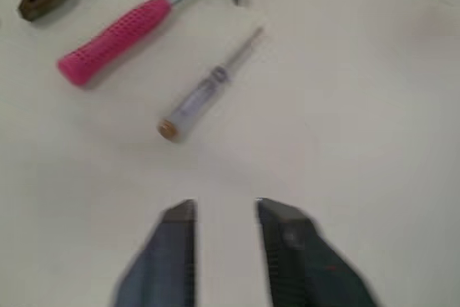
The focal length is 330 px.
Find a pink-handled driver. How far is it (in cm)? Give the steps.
Location: (82, 63)
Edge pixels: (126, 13), (142, 37)
Size in pixels = √((142 − 126)² + (37 − 13)²) = 29 px
Physical size ≈ 2.1 cm
Distance from the camera = focal length × physical size / size in pixels = 330 × 2.1 / 29 = 23.9 cm
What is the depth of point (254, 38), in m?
0.255
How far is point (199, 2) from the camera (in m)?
0.261
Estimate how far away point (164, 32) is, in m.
0.248
